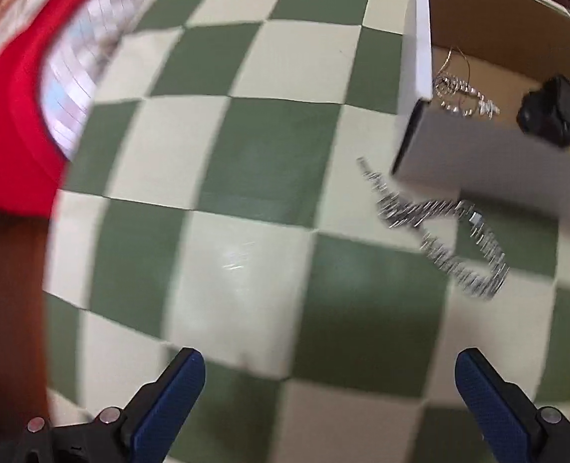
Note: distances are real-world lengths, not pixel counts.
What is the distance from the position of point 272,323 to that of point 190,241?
6.6 cm

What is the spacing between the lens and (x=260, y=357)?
0.495 ft

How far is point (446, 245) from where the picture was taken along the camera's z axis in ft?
0.478

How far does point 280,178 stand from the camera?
168 millimetres

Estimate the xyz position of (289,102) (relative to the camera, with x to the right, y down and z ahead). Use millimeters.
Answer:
(1, -80, 178)

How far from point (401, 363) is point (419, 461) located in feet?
0.209

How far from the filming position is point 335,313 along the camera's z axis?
0.489 feet

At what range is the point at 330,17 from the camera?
191 mm

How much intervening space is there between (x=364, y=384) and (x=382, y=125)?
0.145 meters

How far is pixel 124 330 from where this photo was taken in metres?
0.168

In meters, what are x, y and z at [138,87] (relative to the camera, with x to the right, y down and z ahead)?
(-0.121, -0.117, 0.207)

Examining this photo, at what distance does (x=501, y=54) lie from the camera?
0.149 m

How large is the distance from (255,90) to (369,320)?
0.512 ft

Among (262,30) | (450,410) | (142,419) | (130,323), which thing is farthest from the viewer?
(262,30)

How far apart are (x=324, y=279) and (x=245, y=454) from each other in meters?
0.113

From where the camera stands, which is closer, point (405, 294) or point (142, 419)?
point (142, 419)

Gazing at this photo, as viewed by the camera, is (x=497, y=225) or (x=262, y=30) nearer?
(x=497, y=225)

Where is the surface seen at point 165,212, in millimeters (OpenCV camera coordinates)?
(-73, -13, 177)

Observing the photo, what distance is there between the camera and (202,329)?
0.159 metres

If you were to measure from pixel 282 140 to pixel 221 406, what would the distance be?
0.155 m

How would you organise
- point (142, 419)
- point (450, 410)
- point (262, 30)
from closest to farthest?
point (142, 419) → point (450, 410) → point (262, 30)

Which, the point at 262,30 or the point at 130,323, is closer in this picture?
the point at 130,323

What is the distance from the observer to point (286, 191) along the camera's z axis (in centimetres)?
16.6
